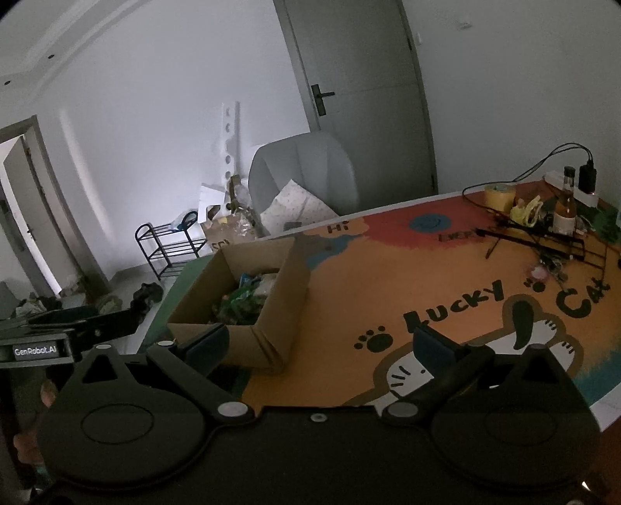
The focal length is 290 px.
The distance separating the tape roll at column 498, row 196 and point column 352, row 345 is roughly 18 inches.
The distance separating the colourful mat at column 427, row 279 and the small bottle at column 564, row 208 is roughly 13 inches.
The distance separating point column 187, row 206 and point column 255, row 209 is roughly 48 inches.
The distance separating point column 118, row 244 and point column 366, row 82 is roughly 101 inches.
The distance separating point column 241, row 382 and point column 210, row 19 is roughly 88 inches.
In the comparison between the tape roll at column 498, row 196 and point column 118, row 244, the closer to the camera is the tape roll at column 498, row 196.
